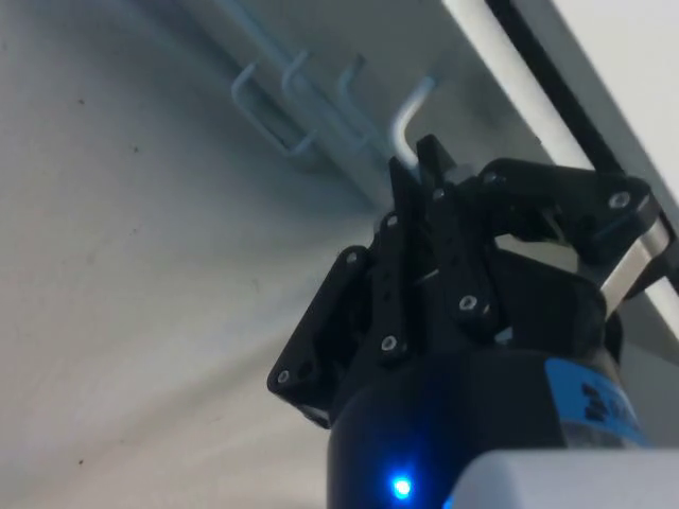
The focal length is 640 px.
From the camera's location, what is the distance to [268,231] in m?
0.536

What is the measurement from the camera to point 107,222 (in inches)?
18.87

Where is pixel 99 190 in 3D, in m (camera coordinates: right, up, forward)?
(-0.176, 0.055, 0.471)

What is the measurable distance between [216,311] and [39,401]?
0.147m

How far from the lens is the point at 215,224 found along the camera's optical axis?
515 millimetres

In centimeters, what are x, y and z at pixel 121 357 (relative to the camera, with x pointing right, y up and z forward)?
(-17.3, -7.2, 51.0)

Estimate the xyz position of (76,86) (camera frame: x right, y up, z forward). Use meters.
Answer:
(-0.182, 0.124, 0.447)

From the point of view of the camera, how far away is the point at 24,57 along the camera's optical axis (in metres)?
0.429

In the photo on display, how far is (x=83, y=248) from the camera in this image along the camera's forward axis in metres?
0.477

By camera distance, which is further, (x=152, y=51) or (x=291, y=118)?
(x=291, y=118)

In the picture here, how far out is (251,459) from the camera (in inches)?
23.15

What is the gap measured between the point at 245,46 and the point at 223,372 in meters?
0.268

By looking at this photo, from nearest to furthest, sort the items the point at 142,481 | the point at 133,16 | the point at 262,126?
the point at 133,16 < the point at 262,126 < the point at 142,481

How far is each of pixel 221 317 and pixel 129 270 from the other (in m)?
0.084

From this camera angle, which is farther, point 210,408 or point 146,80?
point 210,408

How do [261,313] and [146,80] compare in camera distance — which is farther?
[261,313]

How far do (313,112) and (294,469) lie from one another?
0.350 m

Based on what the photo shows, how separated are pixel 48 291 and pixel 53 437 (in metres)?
0.119

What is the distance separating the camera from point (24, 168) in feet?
1.465

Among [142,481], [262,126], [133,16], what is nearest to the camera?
[133,16]

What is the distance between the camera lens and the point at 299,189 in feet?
1.765

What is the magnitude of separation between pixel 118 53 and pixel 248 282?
7.86 inches

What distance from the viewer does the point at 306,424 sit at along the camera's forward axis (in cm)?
60.2
